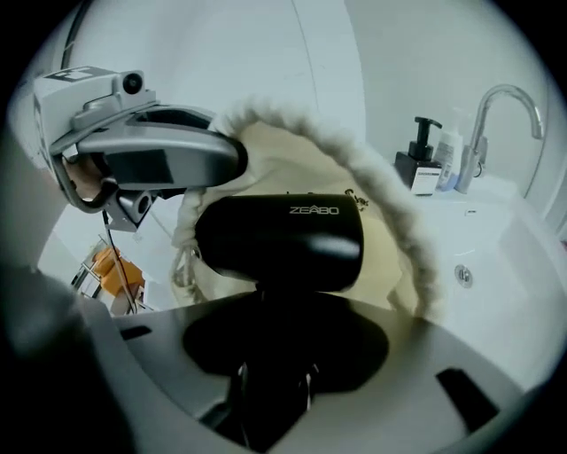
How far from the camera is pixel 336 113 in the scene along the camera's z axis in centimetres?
21.3

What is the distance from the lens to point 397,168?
0.21 m

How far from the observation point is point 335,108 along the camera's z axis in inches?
8.15

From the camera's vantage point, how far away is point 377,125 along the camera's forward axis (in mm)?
221

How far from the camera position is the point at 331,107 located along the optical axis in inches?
8.17

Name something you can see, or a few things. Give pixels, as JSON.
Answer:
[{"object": "cloth bag", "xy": [393, 235]}]

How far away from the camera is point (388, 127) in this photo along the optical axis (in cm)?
21.5

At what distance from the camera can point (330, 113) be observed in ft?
0.71
